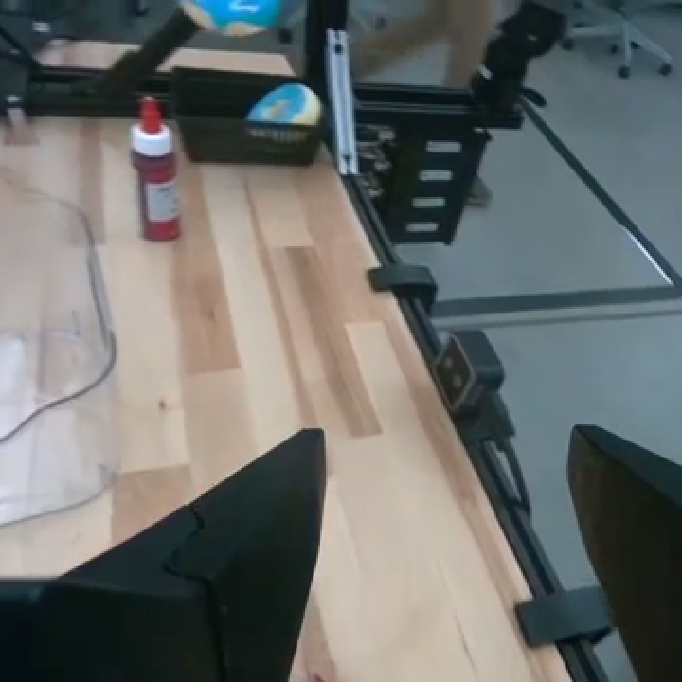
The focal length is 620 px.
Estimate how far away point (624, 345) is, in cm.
192.0
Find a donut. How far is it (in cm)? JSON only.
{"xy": [288, 105], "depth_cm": 62.9}
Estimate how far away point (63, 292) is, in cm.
46.9
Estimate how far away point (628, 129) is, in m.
3.07
